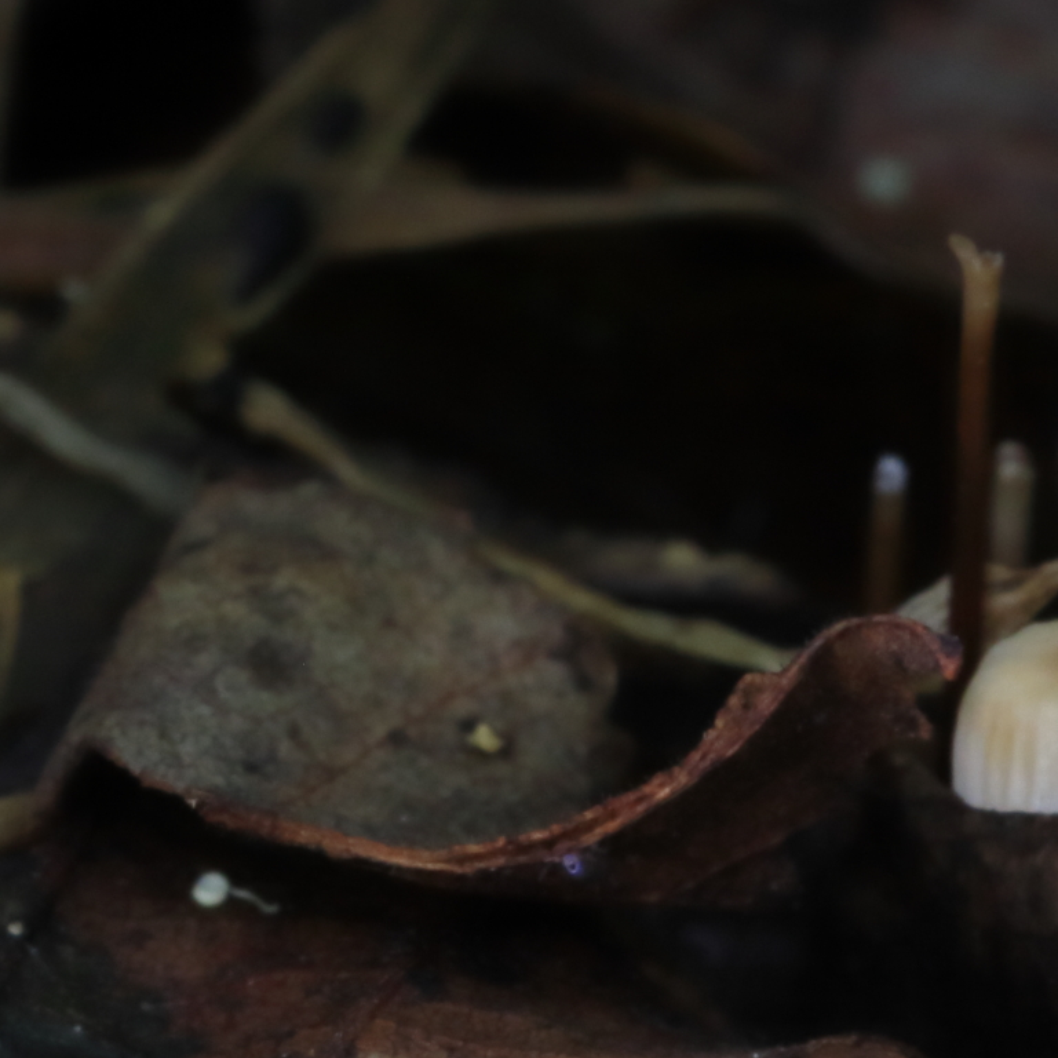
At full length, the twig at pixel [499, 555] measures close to 1.7 centimeters.
